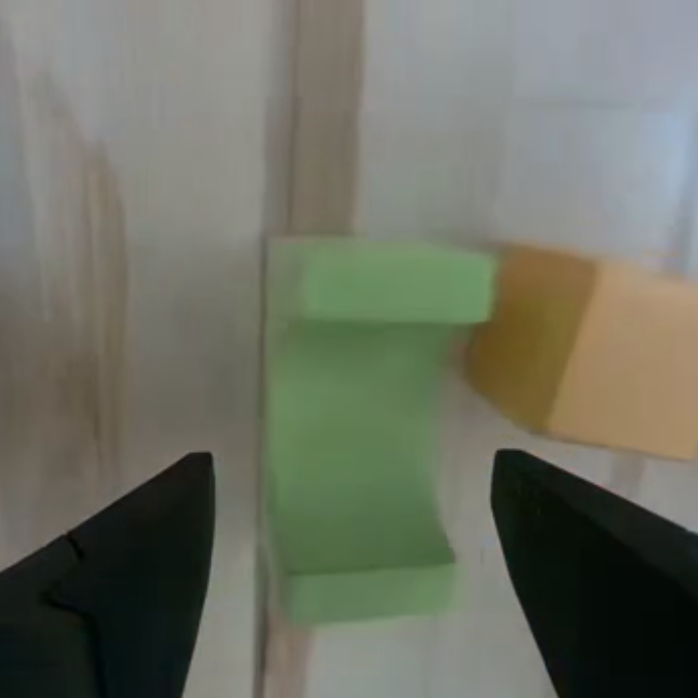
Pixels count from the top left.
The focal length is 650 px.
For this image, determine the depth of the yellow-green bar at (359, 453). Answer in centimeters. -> 11.7
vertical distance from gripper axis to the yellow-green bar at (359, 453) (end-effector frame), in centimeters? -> up: 0.1
